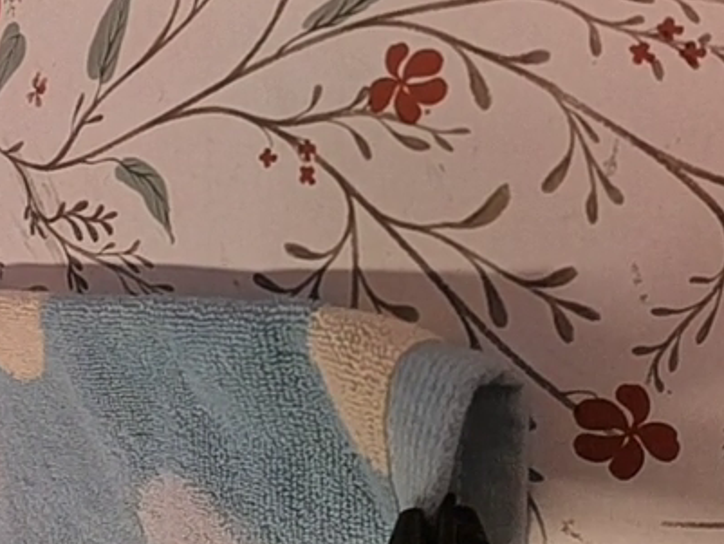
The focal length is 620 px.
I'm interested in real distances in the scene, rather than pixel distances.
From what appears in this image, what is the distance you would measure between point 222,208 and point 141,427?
6.0 cm

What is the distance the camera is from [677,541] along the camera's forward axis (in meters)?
0.098

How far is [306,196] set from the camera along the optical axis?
12.5cm

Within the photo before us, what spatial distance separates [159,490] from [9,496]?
94 mm

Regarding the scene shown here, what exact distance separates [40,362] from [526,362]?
0.136 metres

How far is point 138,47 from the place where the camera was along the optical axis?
144 mm

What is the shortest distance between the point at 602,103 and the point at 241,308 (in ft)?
0.265

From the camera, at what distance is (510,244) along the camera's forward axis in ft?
0.348

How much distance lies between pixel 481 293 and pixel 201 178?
6.9cm

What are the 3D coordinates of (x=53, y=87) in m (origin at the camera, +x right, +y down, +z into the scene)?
(-0.094, -0.052, 0.163)

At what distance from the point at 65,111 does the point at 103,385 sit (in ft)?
0.255

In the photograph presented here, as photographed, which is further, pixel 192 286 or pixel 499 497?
pixel 192 286

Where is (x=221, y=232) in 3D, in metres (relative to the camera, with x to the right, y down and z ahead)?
(-0.032, -0.009, 0.137)

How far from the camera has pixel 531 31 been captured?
99mm

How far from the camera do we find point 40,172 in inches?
6.68

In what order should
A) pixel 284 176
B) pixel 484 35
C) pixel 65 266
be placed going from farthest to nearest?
pixel 65 266
pixel 284 176
pixel 484 35

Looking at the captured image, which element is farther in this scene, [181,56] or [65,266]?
[65,266]

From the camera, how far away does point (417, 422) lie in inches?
4.01

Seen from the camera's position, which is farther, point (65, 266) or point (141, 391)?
point (65, 266)

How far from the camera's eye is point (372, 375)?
0.111 metres

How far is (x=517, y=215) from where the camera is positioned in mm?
105

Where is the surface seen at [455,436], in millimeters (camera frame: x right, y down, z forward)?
(15, 27, 96)

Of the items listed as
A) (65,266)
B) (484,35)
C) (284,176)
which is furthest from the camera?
(65,266)
